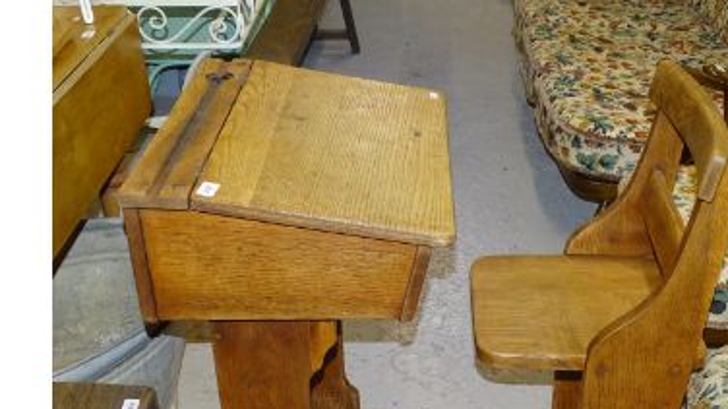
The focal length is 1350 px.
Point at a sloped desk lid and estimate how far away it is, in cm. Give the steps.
Location: (304, 154)
Endpoints: (153, 142), (448, 165)
Size in the image = sqrt((448 - 153)**2 + (165 - 142)**2) = 296 px
Real size ~ 42.2 cm
Depth = focal length * real size / size in the image = 1350 * 42.2 / 296 = 192.5 cm
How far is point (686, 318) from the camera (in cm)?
200.0
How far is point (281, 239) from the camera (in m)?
1.84
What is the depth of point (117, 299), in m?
2.80
